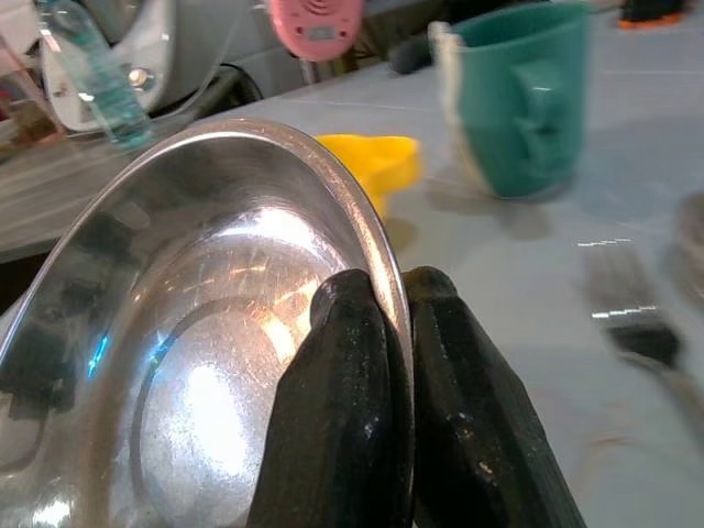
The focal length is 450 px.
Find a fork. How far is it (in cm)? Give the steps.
Pixel: (627, 310)
Edges: (619, 355), (674, 329)
Apparent size = √((674 − 619)² + (355 − 329)²) = 61 px
True size ≈ 2.2 cm
Depth = focal length × true size / apparent size = 450 × 2.2 / 61 = 16.2 cm
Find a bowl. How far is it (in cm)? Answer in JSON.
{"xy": [157, 330], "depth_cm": 16.5}
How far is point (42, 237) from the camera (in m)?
0.470
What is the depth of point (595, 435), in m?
0.139
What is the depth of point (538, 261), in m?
0.210
